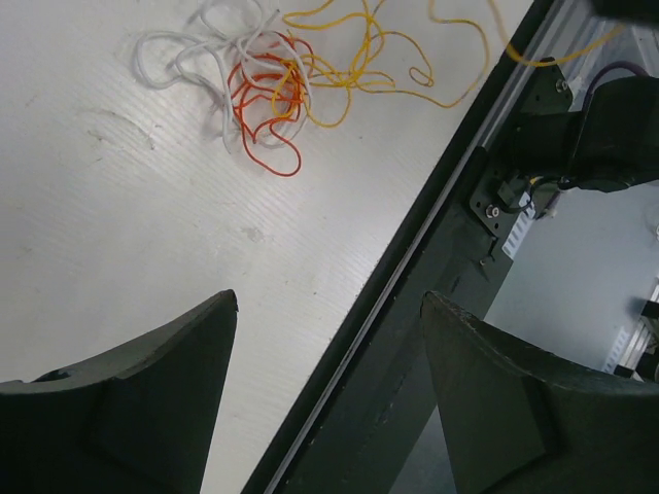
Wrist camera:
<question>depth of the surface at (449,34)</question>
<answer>368 millimetres</answer>
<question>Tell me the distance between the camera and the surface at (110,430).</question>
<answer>68 millimetres</answer>
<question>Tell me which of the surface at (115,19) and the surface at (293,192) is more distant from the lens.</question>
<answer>the surface at (293,192)</answer>
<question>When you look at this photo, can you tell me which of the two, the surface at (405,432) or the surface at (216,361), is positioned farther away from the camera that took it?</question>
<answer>the surface at (405,432)</answer>
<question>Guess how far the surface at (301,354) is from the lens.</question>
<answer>344 millimetres</answer>
